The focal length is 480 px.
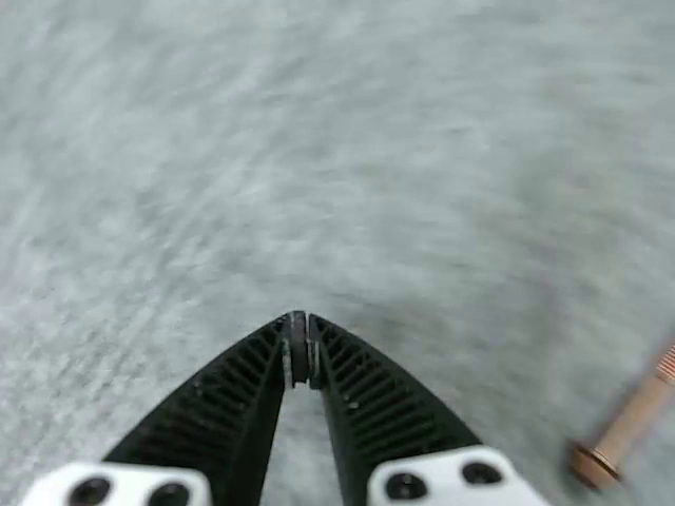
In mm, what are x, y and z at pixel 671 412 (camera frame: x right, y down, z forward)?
(119, 57, 165)

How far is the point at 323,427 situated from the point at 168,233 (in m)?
0.08

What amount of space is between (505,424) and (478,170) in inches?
3.34

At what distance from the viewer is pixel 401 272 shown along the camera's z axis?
0.517 ft

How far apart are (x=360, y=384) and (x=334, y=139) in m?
0.09

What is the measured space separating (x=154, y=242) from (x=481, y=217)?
0.348ft

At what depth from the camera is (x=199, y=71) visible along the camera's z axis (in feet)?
0.49

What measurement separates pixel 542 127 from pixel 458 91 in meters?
0.03

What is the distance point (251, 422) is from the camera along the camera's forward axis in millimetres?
90

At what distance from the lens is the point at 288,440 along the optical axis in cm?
15.5

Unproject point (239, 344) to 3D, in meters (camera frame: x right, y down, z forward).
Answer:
(-0.020, 0.023, 0.112)

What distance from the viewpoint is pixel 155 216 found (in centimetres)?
15.1

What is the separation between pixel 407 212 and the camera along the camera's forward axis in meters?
0.16

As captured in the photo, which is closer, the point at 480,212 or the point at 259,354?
the point at 259,354

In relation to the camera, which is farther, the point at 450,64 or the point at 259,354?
the point at 450,64

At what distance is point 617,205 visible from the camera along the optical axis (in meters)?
0.16

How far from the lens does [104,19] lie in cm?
14.8

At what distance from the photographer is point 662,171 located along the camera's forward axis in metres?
0.16

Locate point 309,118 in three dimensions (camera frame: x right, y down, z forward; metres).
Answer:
(-0.005, -0.041, 0.154)
